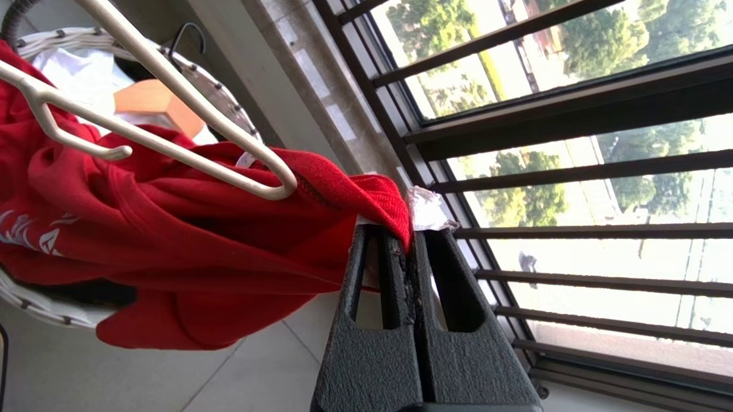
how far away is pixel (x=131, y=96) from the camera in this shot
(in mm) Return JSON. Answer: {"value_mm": 538}
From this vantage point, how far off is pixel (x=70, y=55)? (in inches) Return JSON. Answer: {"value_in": 20.3}
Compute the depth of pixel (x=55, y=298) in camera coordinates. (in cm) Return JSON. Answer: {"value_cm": 50.0}
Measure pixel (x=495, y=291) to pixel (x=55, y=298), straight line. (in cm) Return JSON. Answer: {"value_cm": 119.5}
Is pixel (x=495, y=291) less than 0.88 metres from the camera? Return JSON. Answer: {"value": false}
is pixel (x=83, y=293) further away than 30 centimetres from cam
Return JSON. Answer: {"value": true}
